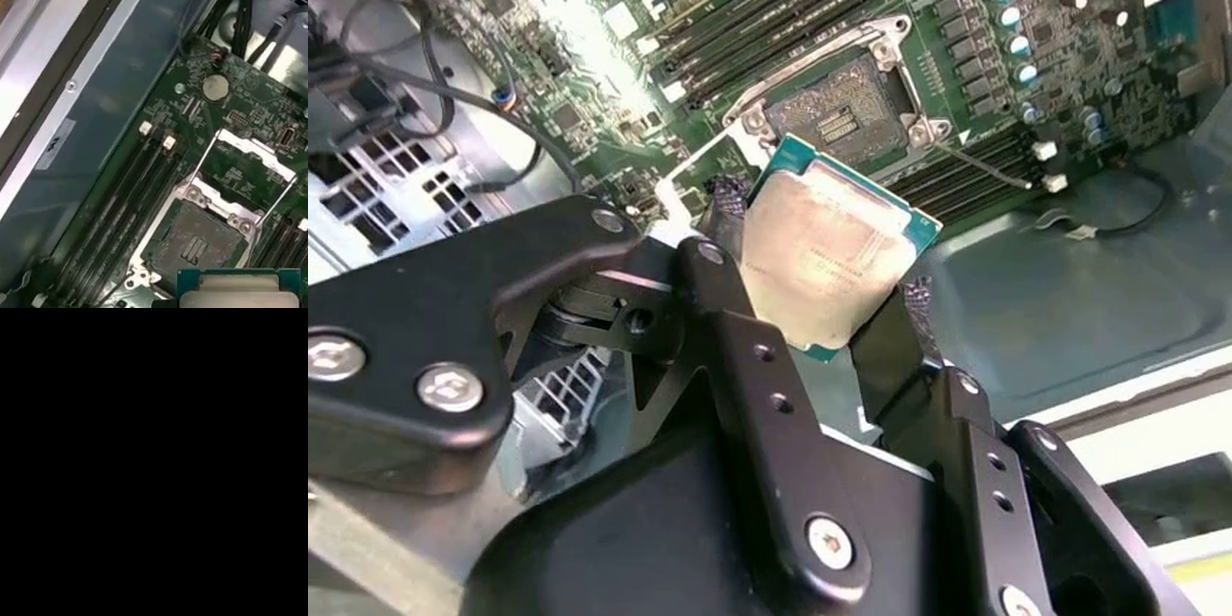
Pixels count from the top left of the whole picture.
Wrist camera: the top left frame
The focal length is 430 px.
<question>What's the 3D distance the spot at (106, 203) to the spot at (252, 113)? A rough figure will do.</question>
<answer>13 centimetres.</answer>
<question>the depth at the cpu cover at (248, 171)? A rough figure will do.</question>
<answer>32 centimetres.</answer>
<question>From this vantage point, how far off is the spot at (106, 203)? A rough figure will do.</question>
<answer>33 centimetres.</answer>
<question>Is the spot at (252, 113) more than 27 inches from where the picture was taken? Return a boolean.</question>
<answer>False</answer>
